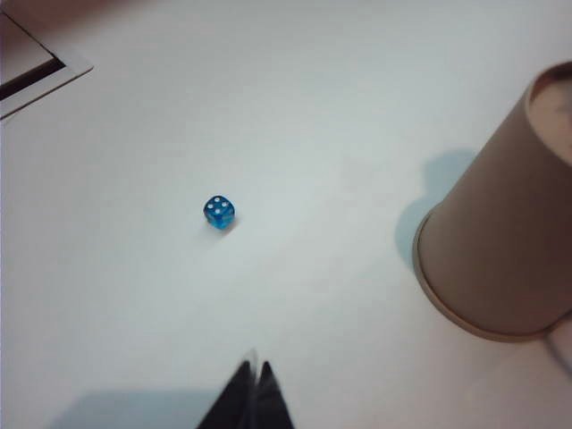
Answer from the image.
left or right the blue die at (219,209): left
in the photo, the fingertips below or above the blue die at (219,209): below
